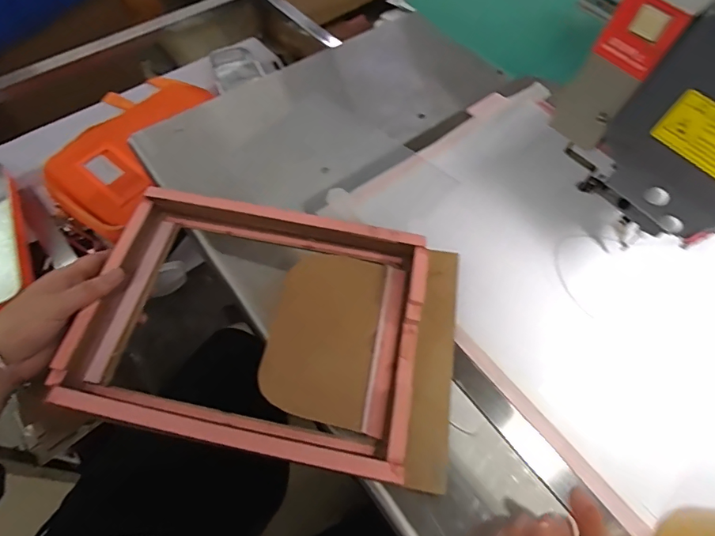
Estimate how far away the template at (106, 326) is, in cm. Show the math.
Edges: (69, 326), (449, 412)
Actual size ≈ 33.9 cm
Size in pixels = √((449 − 69)² + (412 − 326)²) = 390 px
Focal length ≈ 450 px
Depth = focal length × actual size ÷ size in pixels = 450 × 33.9 ÷ 390 = 39.1 cm
